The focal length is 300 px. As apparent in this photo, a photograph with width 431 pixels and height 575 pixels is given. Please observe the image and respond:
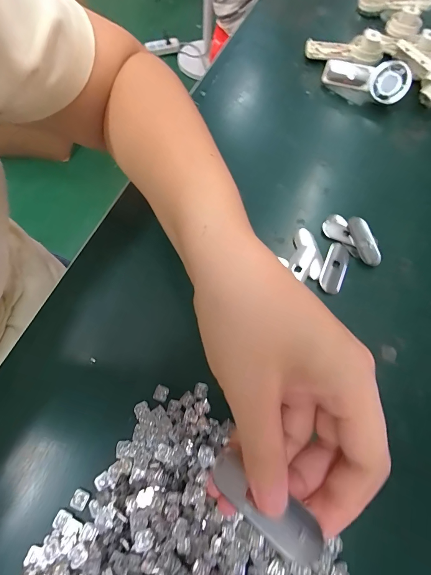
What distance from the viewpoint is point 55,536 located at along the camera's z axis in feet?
0.627

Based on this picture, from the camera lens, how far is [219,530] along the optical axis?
7.55 inches

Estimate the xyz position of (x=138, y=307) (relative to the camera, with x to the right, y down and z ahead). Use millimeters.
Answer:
(-80, 21, 317)

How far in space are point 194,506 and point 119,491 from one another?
50mm

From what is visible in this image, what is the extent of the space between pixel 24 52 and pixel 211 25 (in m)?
1.540

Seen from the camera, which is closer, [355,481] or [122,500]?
[355,481]

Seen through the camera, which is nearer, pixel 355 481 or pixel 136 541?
pixel 355 481

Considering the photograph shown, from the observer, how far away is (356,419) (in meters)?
0.116

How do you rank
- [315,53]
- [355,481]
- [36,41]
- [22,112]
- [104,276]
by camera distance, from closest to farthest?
[355,481], [36,41], [22,112], [104,276], [315,53]

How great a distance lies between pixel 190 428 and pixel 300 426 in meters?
0.098

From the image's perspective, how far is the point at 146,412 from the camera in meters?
0.222

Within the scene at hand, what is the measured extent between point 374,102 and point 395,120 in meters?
0.033

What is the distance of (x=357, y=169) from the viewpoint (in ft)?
1.396

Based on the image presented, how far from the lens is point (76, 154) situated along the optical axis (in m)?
1.150

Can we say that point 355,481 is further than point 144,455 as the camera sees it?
No

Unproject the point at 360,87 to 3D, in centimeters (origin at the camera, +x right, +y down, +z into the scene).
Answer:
(17.3, -23.9, 36.2)

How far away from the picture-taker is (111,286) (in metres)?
0.308

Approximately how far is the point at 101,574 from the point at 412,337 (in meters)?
0.274

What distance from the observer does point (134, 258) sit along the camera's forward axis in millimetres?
307

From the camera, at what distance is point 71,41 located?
0.197 meters

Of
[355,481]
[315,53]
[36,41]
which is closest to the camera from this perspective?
[355,481]

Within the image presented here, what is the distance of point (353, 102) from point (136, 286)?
34.6 cm

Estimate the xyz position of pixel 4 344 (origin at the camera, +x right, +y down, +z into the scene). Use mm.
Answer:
(-199, 53, 286)
